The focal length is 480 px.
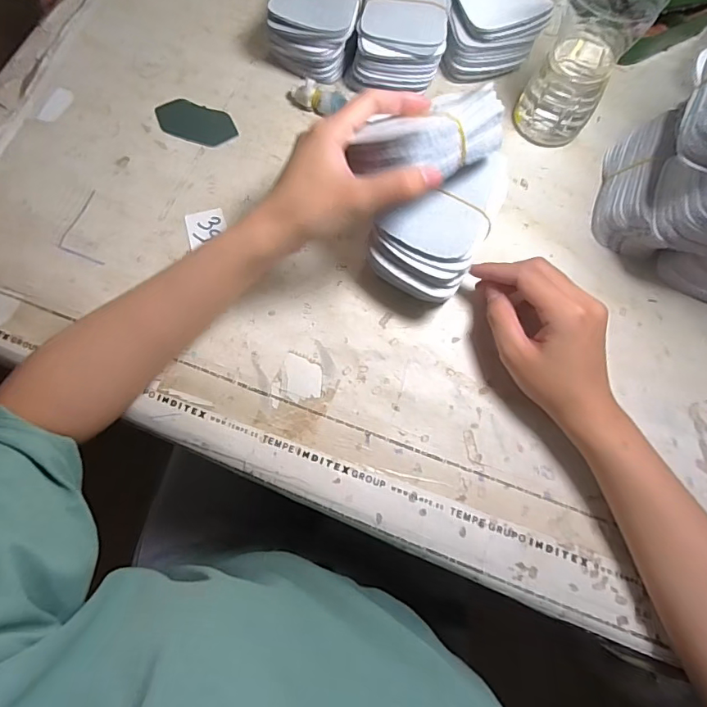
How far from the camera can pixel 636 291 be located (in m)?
0.396

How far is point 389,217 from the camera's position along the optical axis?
0.328m

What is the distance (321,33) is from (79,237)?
265mm

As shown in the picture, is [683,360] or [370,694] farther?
[683,360]

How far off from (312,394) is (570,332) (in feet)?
0.595

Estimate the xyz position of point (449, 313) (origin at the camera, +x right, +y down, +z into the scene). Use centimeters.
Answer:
(7.5, -3.4, 38.3)

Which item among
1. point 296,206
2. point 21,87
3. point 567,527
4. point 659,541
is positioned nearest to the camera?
point 296,206

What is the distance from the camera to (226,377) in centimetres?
35.9

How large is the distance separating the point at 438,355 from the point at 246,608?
0.698 feet

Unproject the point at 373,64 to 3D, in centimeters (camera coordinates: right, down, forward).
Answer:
(1.7, -24.8, 38.6)

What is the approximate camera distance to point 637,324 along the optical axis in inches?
15.25

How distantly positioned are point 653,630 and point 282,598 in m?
0.245

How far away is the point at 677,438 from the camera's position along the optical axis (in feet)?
1.224

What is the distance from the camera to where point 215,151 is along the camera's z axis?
40.0cm

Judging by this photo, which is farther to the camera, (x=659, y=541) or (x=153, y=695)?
(x=659, y=541)

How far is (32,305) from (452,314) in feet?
1.103

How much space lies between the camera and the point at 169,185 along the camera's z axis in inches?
15.34

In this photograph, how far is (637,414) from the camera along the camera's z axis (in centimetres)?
37.7

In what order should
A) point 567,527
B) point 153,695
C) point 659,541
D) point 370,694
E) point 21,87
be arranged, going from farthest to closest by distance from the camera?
point 21,87 → point 567,527 → point 659,541 → point 370,694 → point 153,695

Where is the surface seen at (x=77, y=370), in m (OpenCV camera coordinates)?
(-0.182, 0.010, 0.303)

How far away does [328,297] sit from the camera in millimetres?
378

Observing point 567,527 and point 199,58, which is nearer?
point 567,527

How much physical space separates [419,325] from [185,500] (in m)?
0.364
